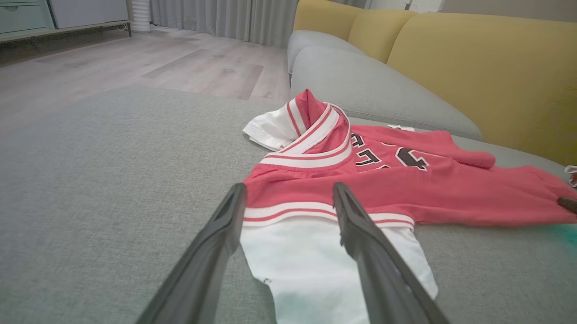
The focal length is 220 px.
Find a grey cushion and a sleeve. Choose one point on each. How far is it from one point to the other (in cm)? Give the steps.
Grey cushion: at (349, 80), depth ≈ 73.2 cm
Sleeve: at (279, 126), depth ≈ 27.3 cm
Gap in the image plane ≈ 33.0 cm
Depth gap = 73.2 - 27.3 = 45.9 cm
Distance = √(gap in the image plane² + depth gap²) = √(33.0² + 45.9²) = 56.5 cm
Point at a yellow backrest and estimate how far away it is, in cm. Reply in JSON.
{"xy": [493, 62], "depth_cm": 69.8}
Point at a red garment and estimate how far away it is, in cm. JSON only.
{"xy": [421, 181], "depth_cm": 23.1}
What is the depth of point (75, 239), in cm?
14.9
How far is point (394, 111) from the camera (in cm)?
60.8
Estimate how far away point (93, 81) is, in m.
1.22
